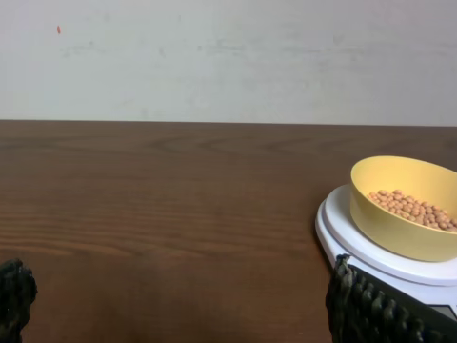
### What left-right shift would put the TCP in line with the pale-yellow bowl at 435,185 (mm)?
Right: 255 mm.

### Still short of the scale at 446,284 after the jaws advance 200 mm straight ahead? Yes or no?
No.

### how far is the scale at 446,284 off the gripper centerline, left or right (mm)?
Right: 226 mm.

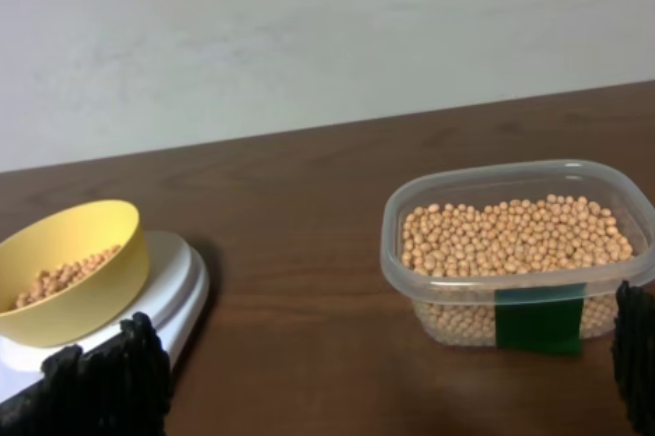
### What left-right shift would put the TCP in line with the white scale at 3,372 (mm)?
Left: 254 mm.

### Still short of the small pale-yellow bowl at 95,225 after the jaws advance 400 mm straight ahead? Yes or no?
No.

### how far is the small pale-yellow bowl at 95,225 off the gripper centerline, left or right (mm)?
Left: 231 mm.

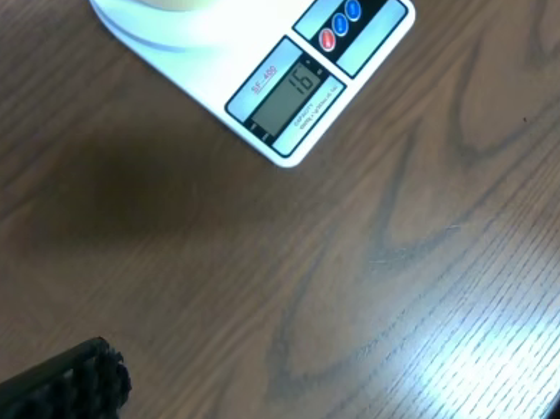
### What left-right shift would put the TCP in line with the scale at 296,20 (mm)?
Left: 37 mm.

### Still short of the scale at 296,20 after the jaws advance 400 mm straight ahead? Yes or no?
No.

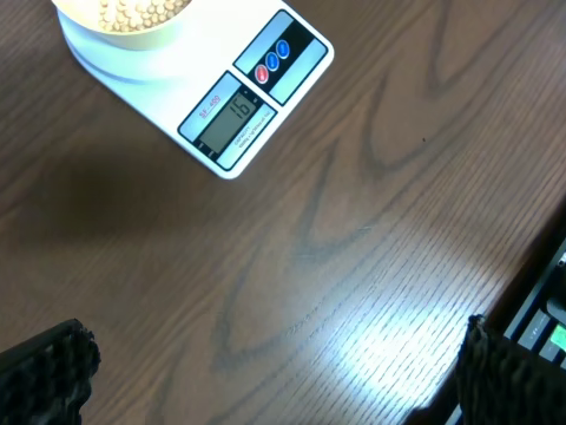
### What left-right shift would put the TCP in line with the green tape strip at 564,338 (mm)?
Right: 241 mm.

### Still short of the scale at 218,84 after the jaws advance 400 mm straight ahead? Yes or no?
No.

